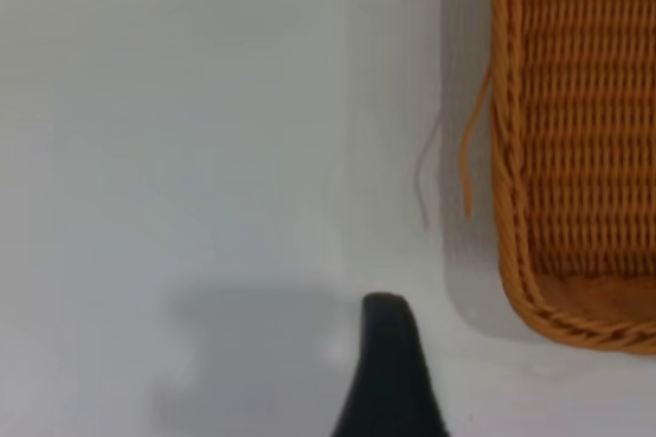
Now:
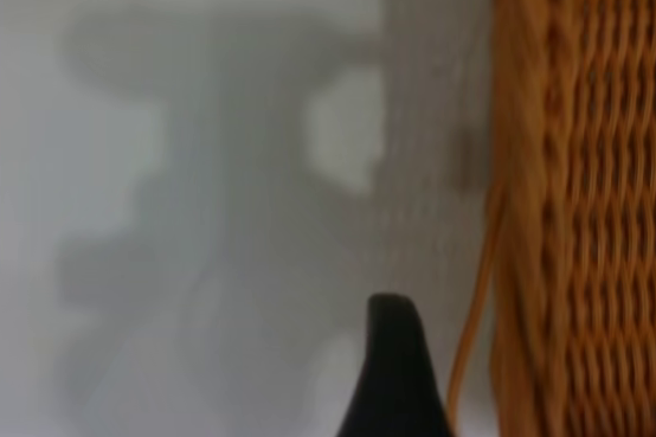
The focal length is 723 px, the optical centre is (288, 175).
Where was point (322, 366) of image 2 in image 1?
[406, 231]
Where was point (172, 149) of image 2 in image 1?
[326, 99]
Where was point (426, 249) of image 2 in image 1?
[474, 168]
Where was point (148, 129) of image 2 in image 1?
[314, 88]
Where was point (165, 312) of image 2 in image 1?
[314, 189]
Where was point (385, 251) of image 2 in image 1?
[448, 166]
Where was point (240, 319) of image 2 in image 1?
[358, 198]
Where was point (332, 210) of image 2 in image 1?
[416, 140]
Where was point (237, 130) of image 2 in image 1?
[364, 92]
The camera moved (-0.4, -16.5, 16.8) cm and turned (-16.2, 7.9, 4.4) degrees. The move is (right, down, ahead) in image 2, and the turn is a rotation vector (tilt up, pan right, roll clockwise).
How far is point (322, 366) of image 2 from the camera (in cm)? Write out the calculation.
Same point in image 1: (406, 231)
Lens distortion: small
With the camera's turn undone = (406, 231) rotated by (16.2, -7.9, -4.4) degrees = (302, 19)
Disparity in y = 19 − 366 = -347 px
Pixels from centre = 19 − 175 = -156 px
Depth = (focal length × move down − pixels from centre × move ahead) ÷ disparity = (723 × (-16.5) − (-156) × 16.8) ÷ (-347) = (-11929.5 − (-2620.8)) ÷ (-347) = -9308.7 ÷ (-347) = 26.8 cm
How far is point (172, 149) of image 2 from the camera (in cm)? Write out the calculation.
Same point in image 1: (326, 99)
Lens distortion: small
With the camera's turn undone = (326, 99) rotated by (16.2, -7.9, -4.4) degrees = (210, -120)
Disparity in y = -120 − 149 = -269 px
Pixels from centre = -120 − 175 = -295 px
Depth = (focal length × move down − pixels from centre × move ahead) ÷ disparity = (723 × (-16.5) − (-295) × 16.8) ÷ (-269) = (-11929.5 − (-4956)) ÷ (-269) = -6973.5 ÷ (-269) = 25.9 cm
